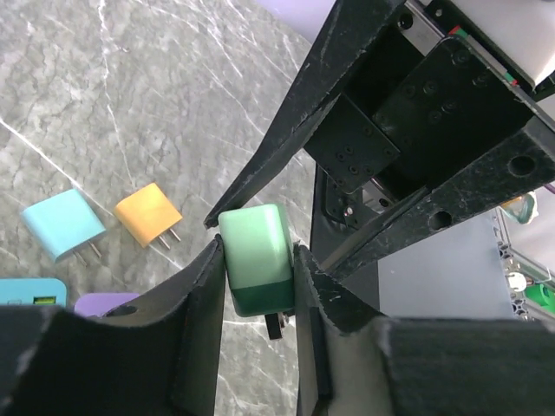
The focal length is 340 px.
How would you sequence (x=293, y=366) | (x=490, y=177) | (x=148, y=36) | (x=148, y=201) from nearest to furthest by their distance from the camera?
(x=490, y=177)
(x=148, y=201)
(x=293, y=366)
(x=148, y=36)

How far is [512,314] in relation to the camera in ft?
2.124

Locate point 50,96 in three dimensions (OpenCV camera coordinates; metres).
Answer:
(-0.209, -0.105, 0.311)

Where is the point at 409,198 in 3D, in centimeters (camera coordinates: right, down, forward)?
(5.6, -0.5, 14.2)

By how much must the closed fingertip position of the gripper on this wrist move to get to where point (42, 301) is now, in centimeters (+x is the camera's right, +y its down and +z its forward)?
(-15.0, 4.3, 7.4)

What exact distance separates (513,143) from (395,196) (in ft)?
0.249

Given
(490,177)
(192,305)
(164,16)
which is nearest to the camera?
(192,305)

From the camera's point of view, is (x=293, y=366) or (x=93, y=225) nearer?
(x=93, y=225)

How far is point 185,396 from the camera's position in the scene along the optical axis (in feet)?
0.269

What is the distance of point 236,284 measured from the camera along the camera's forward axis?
13.7cm

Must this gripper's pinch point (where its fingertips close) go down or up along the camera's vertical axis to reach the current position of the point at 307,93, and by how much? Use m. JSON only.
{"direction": "up", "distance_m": 0.065}

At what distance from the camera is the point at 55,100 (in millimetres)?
312

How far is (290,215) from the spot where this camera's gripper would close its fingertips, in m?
0.274

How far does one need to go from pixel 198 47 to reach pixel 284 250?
40.0cm

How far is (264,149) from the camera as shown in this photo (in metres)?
0.146

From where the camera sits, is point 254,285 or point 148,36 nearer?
point 254,285

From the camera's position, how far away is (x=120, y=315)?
2.79 inches

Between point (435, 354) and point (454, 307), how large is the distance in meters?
0.597

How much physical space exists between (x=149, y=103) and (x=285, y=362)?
31.0 cm

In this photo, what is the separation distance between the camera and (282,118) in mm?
143

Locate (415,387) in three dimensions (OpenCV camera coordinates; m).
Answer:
(0.014, 0.017, 0.033)

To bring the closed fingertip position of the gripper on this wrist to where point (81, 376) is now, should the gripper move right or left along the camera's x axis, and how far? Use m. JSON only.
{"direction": "left", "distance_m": 0.020}

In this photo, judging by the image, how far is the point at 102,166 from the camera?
1.027 feet

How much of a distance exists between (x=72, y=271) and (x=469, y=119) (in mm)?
286

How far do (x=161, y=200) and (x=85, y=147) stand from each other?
0.089 meters

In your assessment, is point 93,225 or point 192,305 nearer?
point 192,305

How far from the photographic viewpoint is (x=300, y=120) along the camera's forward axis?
0.464 ft
